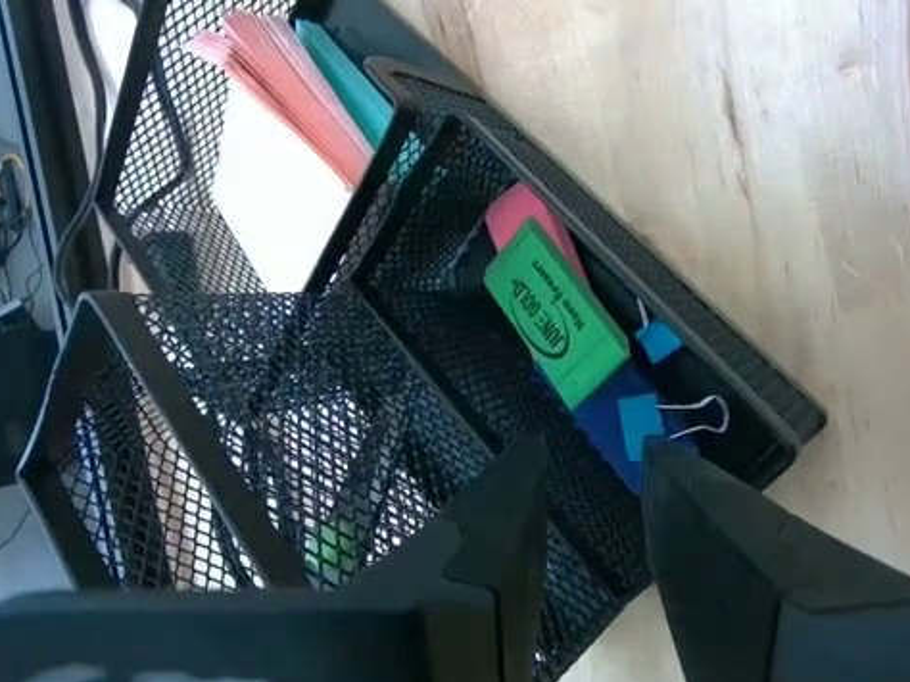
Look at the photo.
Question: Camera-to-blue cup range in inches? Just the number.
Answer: can't see any blue cup

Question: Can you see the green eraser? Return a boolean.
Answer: true

